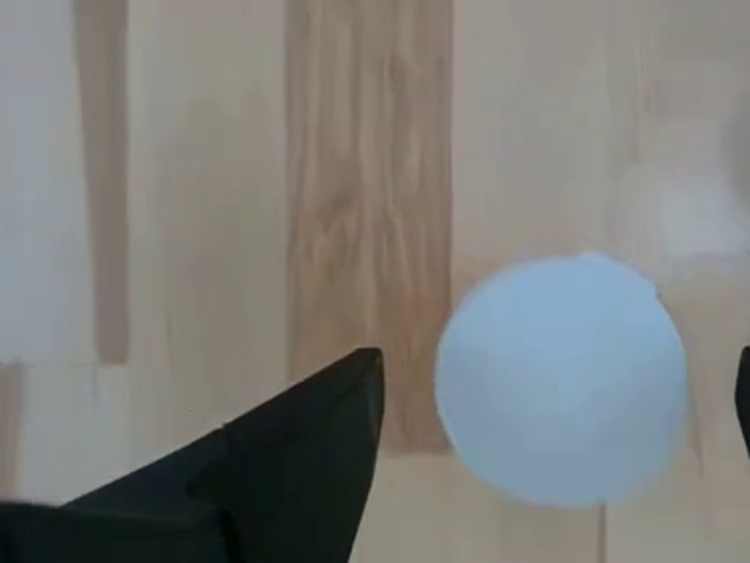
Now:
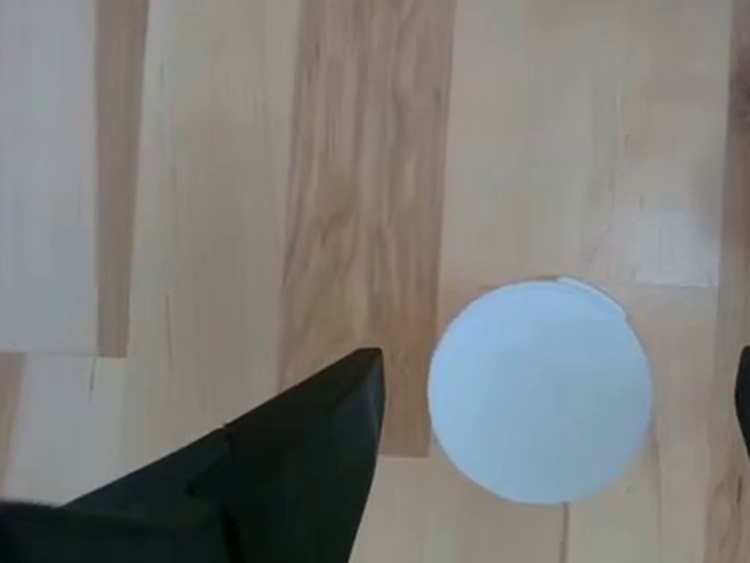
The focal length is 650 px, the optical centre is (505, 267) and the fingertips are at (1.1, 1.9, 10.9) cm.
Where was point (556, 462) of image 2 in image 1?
[583, 457]
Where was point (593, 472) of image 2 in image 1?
[626, 466]
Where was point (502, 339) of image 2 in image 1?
[512, 320]
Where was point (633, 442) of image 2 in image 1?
[669, 430]
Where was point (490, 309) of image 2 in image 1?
[505, 289]
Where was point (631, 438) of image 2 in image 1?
[666, 426]
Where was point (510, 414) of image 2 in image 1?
[526, 406]
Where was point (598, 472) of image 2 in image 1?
[632, 466]
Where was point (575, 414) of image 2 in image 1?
[601, 403]
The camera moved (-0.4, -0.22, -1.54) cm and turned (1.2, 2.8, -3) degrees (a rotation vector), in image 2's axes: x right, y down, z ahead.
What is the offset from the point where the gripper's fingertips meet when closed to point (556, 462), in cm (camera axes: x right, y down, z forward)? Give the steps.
Match in image 1: (583, 457)
Lens distortion: small
With the camera's turn undone = (583, 457) rotated by (-1.2, -2.8, 3) degrees = (541, 474)
Disparity in x = 541 - 556 = -15 px
Pixels from centre = 541 - 505 = 36 px
Depth = (focal length * move right - pixels from centre * move ahead) / disparity = (650 * (-0.4) - 36 * (-1.54)) / (-15) = (-260 - (-55.44)) / (-15) = -204.56 / (-15) = 13.6 cm
Right of the camera = (x - centre x) * depth / focal length = (556 - 505) * 13.6 / 650 = 1.1 cm
Down from the camera = (y - centre y) * depth / focal length = (462 - 267) * 13.6 / 650 = 4.1 cm
Offset = (right, down, depth) - fingertips = (1.1, 4.1, 13.6) - (1.1, 1.9, 10.9) = (0.0, 2.2, 2.7) cm
Between the fingers? no
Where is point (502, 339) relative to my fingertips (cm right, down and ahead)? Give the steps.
Match in image 1: (512, 320)
Lens distortion: small
With the camera's turn undone = (512, 320) rotated by (-1.2, -2.8, 3) degrees = (477, 333)
Disparity in x = 477 - 502 = -25 px
Pixels from centre = 477 - 505 = -28 px
Depth = (focal length * move right - pixels from centre * move ahead) / disparity = (650 * (-0.4) - (-28) * (-1.54)) / (-25) = (-260 - 43.12) / (-25) = -303.12 / (-25) = 12.1 cm
Right of the camera = (x - centre x) * depth / focal length = (502 - 505) * 12.1 / 650 = -0.1 cm
Down from the camera = (y - centre y) * depth / focal length = (339 - 267) * 12.1 / 650 = 1.3 cm
Offset = (right, down, depth) - fingertips = (-0.1, 1.3, 12.1) - (1.1, 1.9, 10.9) = (-1.2, -0.6, 1.2) cm
Between the fingers? maybe
